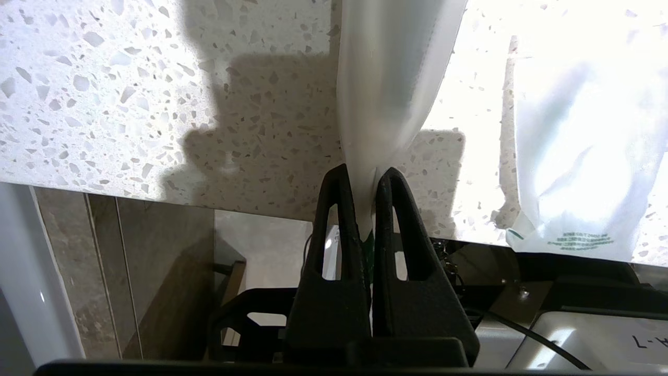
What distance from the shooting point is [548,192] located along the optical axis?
13.1 cm

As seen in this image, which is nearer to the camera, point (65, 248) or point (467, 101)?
point (467, 101)

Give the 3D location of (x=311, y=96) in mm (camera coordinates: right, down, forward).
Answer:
(-8, -36, 128)

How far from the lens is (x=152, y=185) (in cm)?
14.6

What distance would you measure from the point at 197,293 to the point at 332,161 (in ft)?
3.68

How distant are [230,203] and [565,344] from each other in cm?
34.2

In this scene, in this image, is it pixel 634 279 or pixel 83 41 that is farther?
pixel 634 279

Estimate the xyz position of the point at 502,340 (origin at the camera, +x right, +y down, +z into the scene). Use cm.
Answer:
(15.4, 13.6, 30.7)

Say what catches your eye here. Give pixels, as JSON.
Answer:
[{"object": "long clear sachet", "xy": [391, 78]}]

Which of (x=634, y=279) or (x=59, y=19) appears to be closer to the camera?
(x=59, y=19)

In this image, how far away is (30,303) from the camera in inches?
19.82

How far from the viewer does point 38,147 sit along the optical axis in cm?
13.6

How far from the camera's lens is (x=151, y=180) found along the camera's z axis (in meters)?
0.14

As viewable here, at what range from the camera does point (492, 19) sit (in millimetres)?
116

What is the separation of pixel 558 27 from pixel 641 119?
50 millimetres

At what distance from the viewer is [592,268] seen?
0.40 metres

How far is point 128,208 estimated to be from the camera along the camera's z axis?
559mm

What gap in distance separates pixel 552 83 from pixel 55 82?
184 mm
